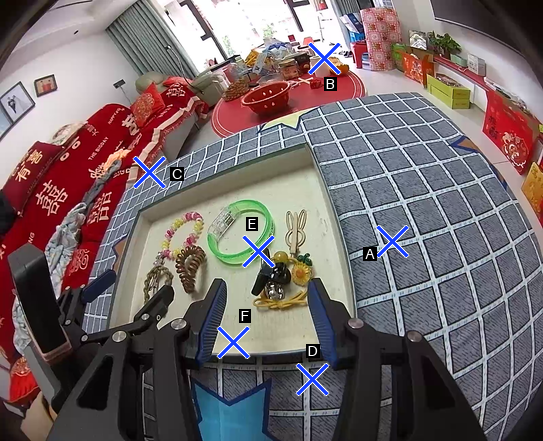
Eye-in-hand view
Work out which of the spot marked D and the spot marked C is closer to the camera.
spot marked D
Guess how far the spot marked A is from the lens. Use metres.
0.162
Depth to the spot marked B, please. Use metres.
0.638
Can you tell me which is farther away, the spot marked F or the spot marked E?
spot marked E
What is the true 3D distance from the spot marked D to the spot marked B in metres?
1.016
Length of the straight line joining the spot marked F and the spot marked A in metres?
0.169
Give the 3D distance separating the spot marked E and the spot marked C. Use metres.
1.220
